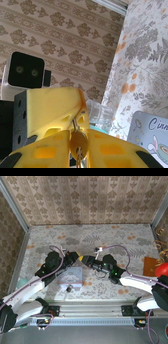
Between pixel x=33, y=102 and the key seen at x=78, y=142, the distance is 4 centimeters.
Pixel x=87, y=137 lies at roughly 8 centimeters from the camera.
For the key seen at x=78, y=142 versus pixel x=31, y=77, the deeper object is pixel x=31, y=77.
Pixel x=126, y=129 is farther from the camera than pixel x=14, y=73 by 27 centimeters.
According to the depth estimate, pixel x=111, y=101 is 54 centimeters from the camera.
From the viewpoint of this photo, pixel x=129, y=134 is 29 centimeters away.
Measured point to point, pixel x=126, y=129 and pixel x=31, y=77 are 35 centimeters apart.
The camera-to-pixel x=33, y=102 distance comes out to 9 centimeters.
